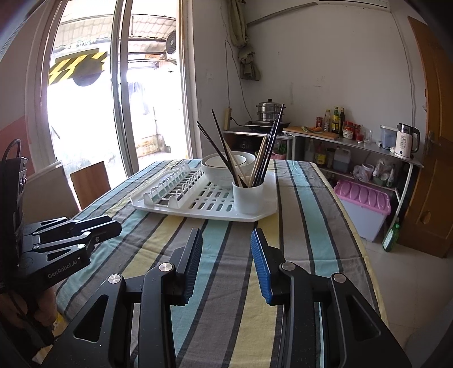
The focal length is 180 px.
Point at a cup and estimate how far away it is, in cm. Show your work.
Location: (249, 199)
Edge pixels: (233, 198), (263, 198)
Apparent size = 263 - 233 = 30 px
Real size: about 6.1 cm
Depth = focal length * real size / apparent size = 180 * 6.1 / 30 = 36.6 cm
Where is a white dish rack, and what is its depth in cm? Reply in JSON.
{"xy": [181, 190], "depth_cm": 45.5}
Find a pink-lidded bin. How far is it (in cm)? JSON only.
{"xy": [367, 206], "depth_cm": 95.6}
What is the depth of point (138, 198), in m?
0.454
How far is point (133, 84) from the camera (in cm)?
227.5
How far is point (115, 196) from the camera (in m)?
0.504
